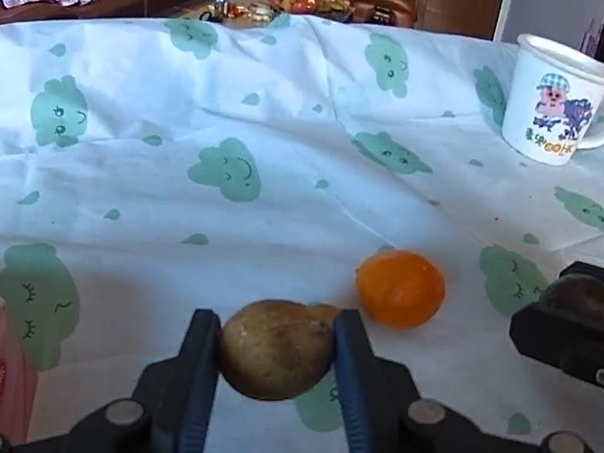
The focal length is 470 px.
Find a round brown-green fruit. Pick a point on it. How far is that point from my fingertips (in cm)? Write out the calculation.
Where the fingertips would meet: at (275, 328), depth ≈ 13.1 cm
Round brown-green fruit: at (278, 347), depth ≈ 10.4 cm
Ahead = object depth − fingertip depth = 10.4 − 13.1 = -2.7 cm
Right of the fingertips ≈ 0.1 cm
Down from the fingertips ≈ -0.2 cm
Total distance = √(ahead² + right² + down²) = √((-2.7)² + 0.1² + (-0.2)²) = 2.7 cm
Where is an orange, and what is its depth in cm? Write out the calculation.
Pixel: (402, 289)
Edge pixels: (400, 250), (400, 328)
Size in pixels = 328 − 250 = 78 px
True size ≈ 3.4 cm
Depth = focal length × true size ÷ size in pixels = 470 × 3.4 ÷ 78 = 20.5 cm
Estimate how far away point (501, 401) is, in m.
0.172
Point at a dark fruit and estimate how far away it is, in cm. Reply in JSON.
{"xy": [581, 295], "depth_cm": 13.6}
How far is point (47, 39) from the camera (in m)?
0.323
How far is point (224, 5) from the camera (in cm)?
189.5
